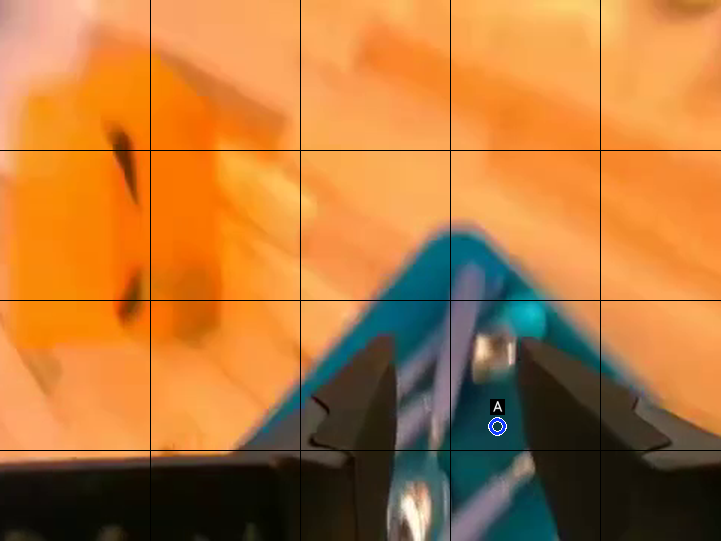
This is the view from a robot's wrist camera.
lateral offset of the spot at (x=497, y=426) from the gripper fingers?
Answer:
right 31 millimetres
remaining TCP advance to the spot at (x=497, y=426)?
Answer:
around 127 millimetres
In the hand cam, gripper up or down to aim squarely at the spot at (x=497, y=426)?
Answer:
down
